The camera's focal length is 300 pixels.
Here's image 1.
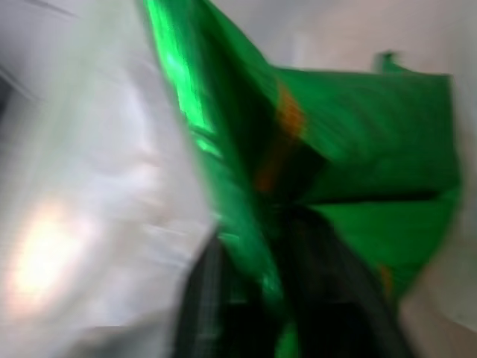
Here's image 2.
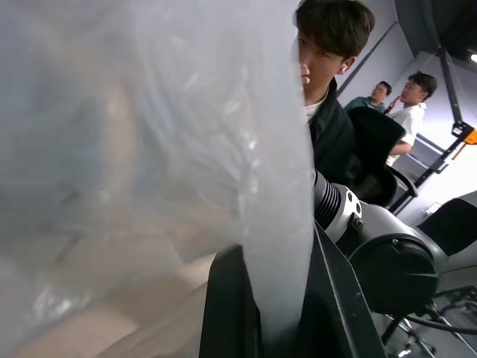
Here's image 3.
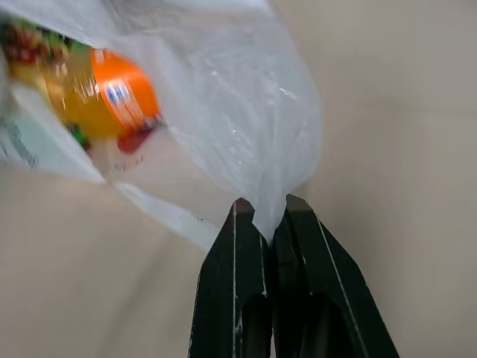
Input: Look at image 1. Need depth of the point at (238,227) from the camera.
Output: 2.5 in
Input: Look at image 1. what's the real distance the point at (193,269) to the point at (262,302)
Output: 0.6 in
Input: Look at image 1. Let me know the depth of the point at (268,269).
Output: 2.4 in
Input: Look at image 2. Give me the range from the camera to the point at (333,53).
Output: 29.9 in
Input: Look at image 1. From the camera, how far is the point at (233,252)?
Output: 2.5 in
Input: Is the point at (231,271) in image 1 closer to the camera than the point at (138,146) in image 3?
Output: yes
